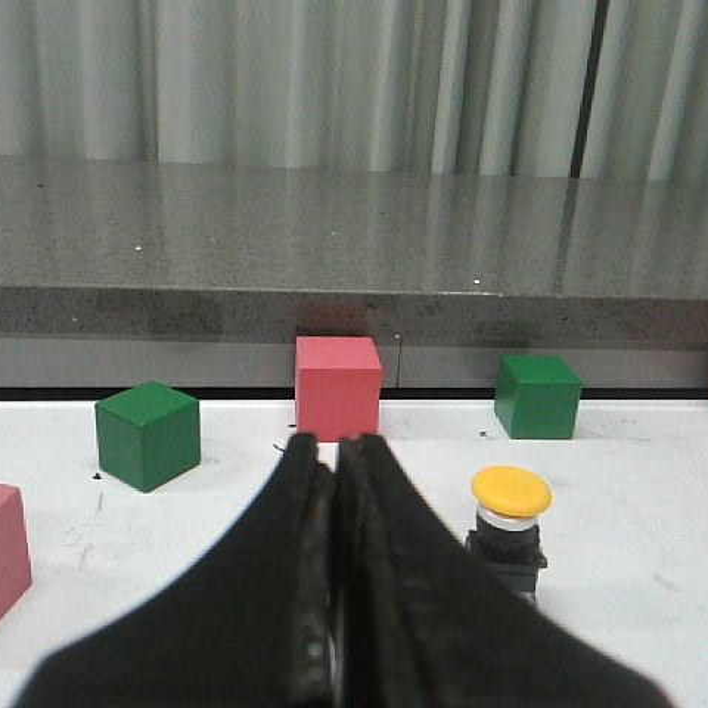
Input: To grasp the green cube at 148,424, what opening width is needed?
Output: 2.5in
